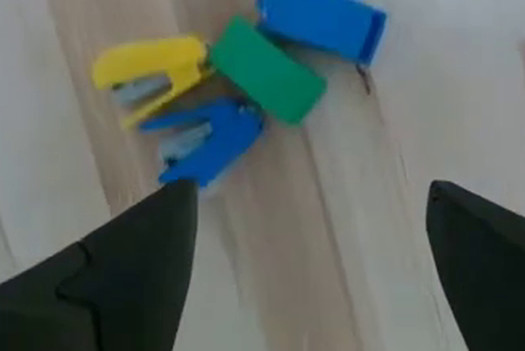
Along the camera's viewing axis, the blue stapler at pixel <308, 15> is 6 inches out.
